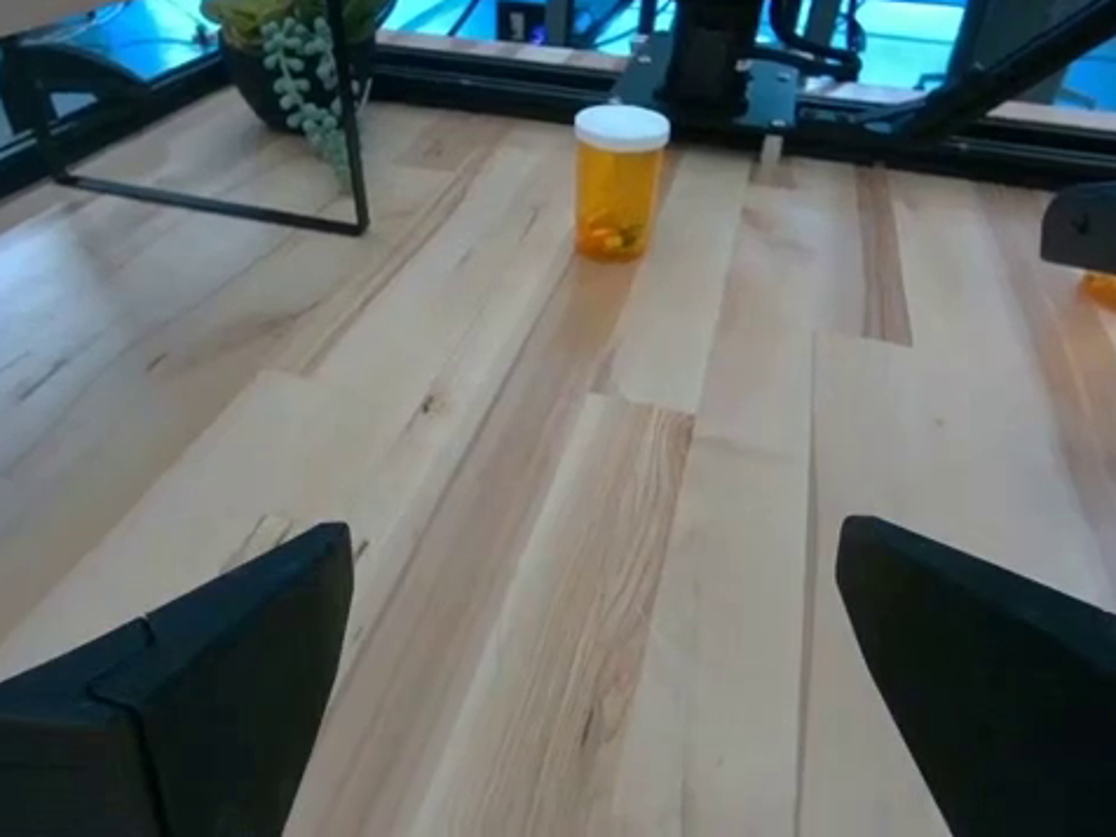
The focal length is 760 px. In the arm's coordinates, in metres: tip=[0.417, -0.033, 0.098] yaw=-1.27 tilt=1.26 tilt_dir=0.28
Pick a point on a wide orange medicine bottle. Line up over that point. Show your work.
Wide orange medicine bottle: pixel (620, 130)
Going straight down, the gripper lands: below the image
Offset right in the image ≈ 0.035 m
Offset up in the image ≈ 0.292 m
Image right, in the arm's axes = (cos(yaw), sin(yaw)) = (cos(-1.27), sin(-1.27)) = (0.296, -0.955)
Image up, in the arm's axes = (-sin(yaw), cos(yaw)) = (0.955, 0.296)
Move = offset right * image right + offset up * image up = 0.035 * (0.296, -0.955) + 0.292 * (0.955, 0.296) = (0.289, 0.053) m
New position = tip + move = (0.417, -0.033) + (0.289, 0.053) = (0.706, 0.020) m
Distance to move = sqrt(0.289^2 + 0.053^2) = 0.294 m
Lined up before moving (within 0.02 m)? 0.294 >= 0.02, so no
